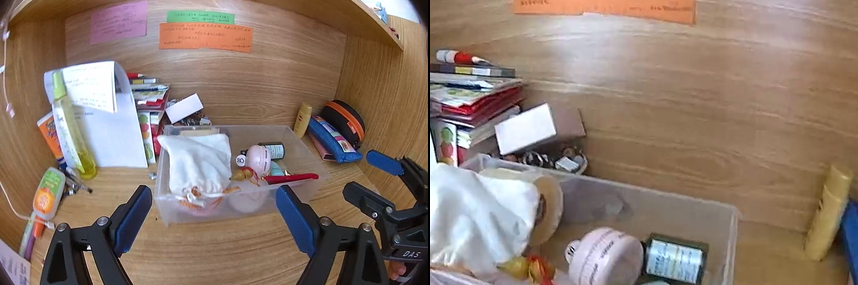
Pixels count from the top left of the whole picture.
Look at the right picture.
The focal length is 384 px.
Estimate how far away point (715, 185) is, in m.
0.416
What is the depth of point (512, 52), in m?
0.430
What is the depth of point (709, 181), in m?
0.416
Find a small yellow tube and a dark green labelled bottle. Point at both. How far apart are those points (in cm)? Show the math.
Small yellow tube: pixel (832, 211), depth ≈ 32.3 cm
Dark green labelled bottle: pixel (673, 260), depth ≈ 30.4 cm
Gap across the image ≈ 16.8 cm
Depth gap = 32.3 - 30.4 = 1.9 cm
Distance = √(gap across the image² + depth gap²) = √(16.8² + 1.9²) = 16.9 cm
